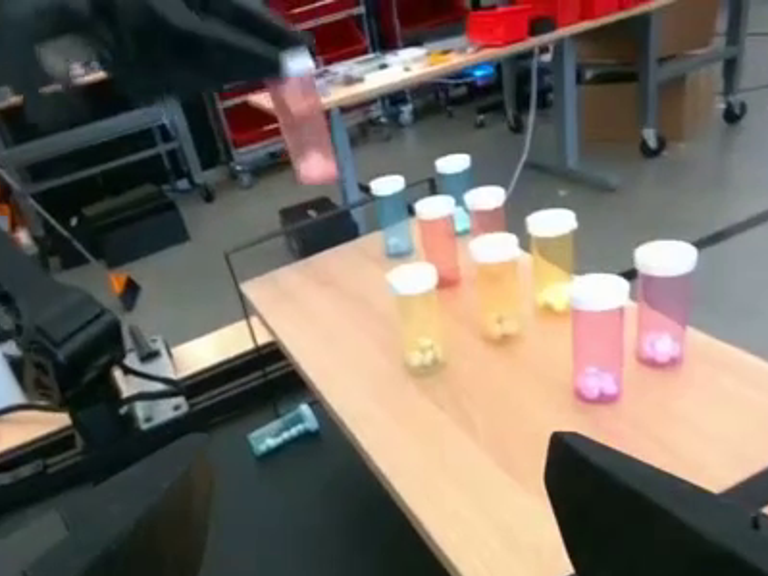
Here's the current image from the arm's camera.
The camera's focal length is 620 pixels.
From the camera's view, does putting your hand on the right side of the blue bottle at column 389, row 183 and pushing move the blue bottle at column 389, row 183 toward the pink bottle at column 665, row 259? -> No.
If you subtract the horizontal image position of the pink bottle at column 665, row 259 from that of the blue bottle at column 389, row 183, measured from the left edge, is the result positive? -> No.
